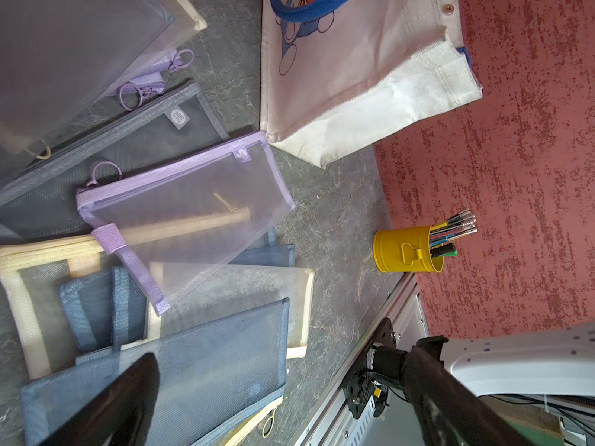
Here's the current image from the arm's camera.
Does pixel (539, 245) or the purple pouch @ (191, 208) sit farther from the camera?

pixel (539, 245)

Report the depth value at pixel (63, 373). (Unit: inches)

roughly 6.4 inches

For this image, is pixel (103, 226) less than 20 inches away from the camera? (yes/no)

yes

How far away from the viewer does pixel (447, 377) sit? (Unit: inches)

roughly 3.2 inches

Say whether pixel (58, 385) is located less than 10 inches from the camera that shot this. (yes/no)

yes

